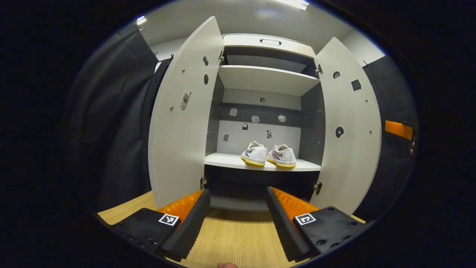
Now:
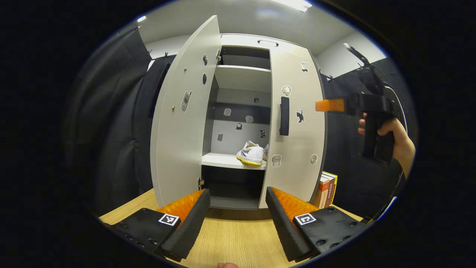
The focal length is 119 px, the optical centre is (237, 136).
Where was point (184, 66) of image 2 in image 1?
[182, 66]
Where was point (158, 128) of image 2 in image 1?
[155, 127]
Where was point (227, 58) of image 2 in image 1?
[231, 58]
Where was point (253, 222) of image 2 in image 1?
[255, 222]
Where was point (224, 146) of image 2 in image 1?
[230, 146]
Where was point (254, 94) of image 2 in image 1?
[260, 94]
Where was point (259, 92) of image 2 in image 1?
[265, 91]
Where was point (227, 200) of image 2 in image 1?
[230, 201]
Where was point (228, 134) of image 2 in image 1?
[234, 134]
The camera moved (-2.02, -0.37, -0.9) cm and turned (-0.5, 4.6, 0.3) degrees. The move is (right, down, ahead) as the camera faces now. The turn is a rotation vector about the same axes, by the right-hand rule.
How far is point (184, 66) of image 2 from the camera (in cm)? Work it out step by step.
Same point in image 1: (182, 66)
Lens distortion: too large to triangulate
Estimated depth: about 18.9 cm
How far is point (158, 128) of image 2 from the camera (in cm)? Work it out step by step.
Same point in image 1: (155, 127)
Lens distortion: too large to triangulate
Estimated depth: about 16.1 cm
